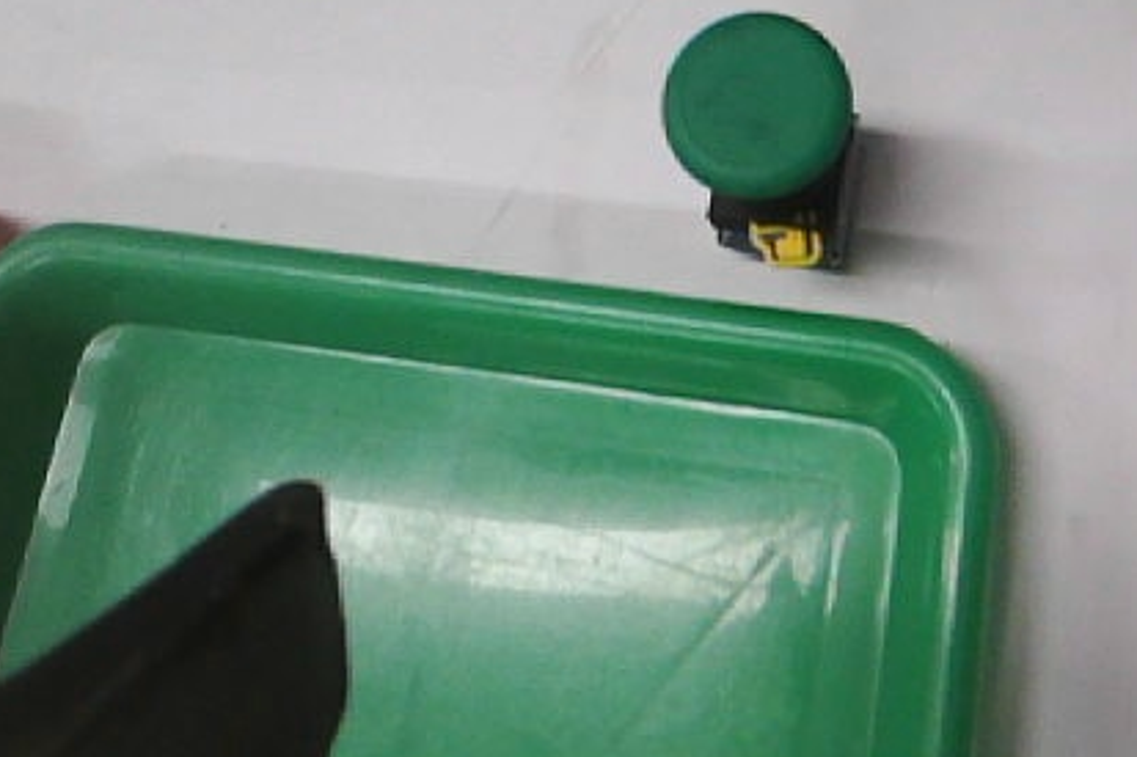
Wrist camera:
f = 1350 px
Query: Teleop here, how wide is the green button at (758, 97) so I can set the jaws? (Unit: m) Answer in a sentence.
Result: Side to side, the width of the green button at (758, 97) is about 0.037 meters.
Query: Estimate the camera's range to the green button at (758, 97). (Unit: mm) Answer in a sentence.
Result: The distance between the lens and the green button at (758, 97) is 268 millimeters.
